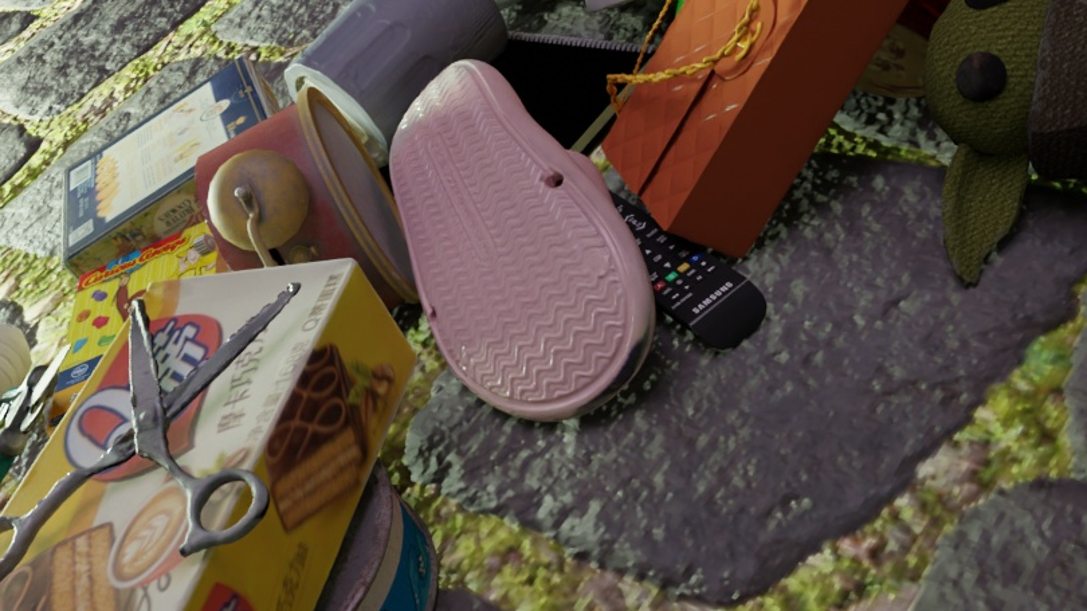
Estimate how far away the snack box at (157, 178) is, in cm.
76.5
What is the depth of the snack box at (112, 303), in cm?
64.7
